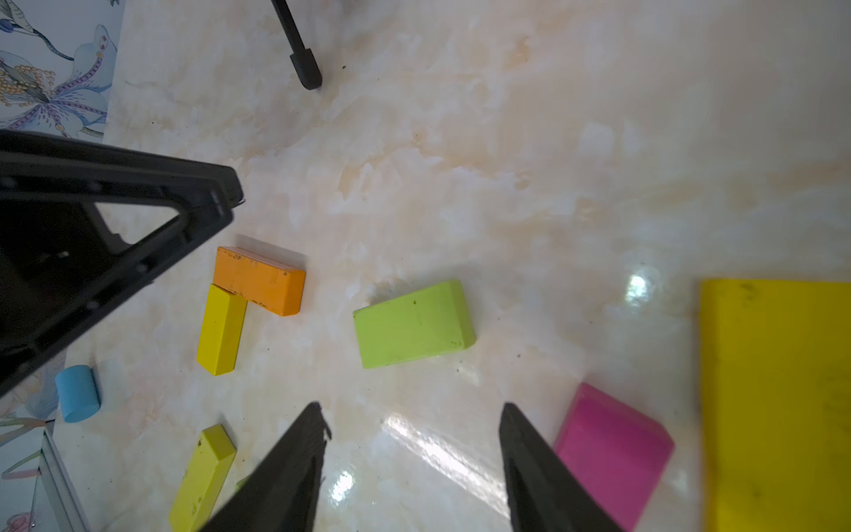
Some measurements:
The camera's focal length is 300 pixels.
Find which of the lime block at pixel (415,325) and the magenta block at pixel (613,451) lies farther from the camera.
the lime block

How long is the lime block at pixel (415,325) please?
6.2 centimetres

